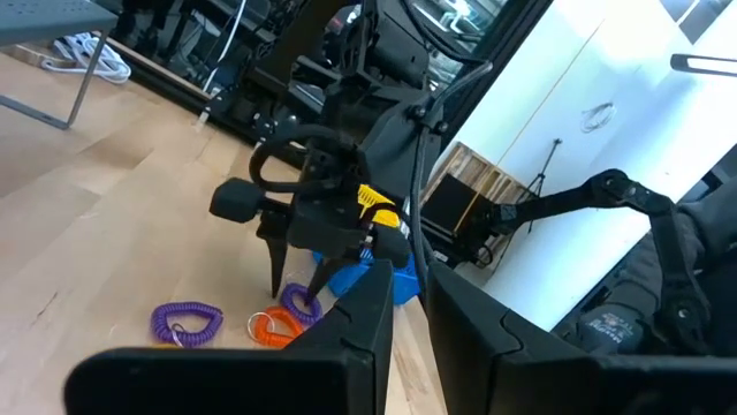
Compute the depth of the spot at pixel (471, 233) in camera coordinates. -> approximately 89.7cm
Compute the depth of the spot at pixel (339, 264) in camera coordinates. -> approximately 36.1cm
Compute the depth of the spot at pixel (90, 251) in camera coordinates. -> approximately 27.1cm
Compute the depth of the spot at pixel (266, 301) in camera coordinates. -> approximately 34.5cm
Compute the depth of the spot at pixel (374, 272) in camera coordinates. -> approximately 9.6cm
